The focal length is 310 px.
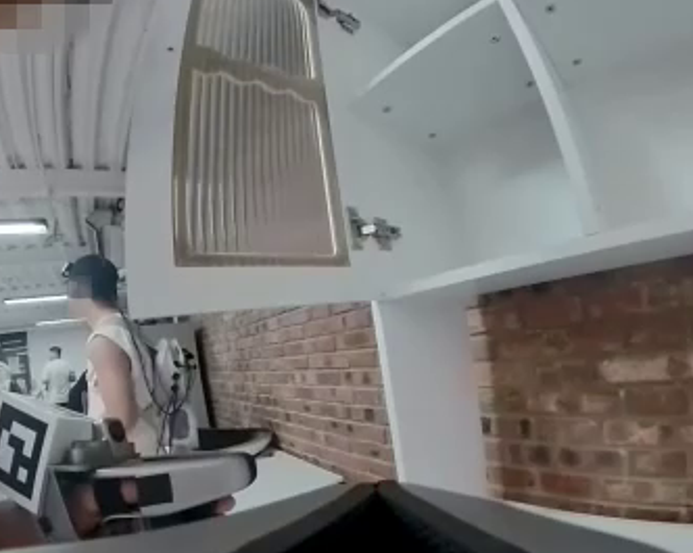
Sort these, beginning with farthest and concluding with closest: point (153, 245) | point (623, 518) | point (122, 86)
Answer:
point (122, 86)
point (623, 518)
point (153, 245)

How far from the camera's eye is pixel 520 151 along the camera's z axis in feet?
1.66

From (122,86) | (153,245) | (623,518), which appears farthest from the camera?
(122,86)

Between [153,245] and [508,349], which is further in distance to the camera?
[508,349]

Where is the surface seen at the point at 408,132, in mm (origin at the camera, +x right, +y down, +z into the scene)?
(111, -273, 579)

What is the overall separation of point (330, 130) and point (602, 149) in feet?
1.37

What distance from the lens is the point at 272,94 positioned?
16.45 inches

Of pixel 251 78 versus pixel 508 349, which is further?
pixel 508 349

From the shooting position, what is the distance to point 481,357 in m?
0.62

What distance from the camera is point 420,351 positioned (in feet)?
1.56

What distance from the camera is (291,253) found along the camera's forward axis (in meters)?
0.38

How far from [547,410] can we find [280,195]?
59.9 cm

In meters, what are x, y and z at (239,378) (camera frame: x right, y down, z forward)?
(-0.617, 0.562, 1.695)

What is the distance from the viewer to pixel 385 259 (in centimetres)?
46.4

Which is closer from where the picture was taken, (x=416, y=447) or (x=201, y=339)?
(x=416, y=447)

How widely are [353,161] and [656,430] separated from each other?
0.67 metres

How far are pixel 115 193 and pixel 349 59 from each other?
9.511 feet

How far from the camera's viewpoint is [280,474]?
3.477ft

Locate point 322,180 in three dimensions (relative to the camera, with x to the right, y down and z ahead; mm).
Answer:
(-33, -130, 432)

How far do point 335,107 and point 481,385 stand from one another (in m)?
0.60

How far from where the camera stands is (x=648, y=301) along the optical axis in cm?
39.0

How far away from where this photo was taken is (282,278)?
0.36 metres

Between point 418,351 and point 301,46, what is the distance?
1.717 ft
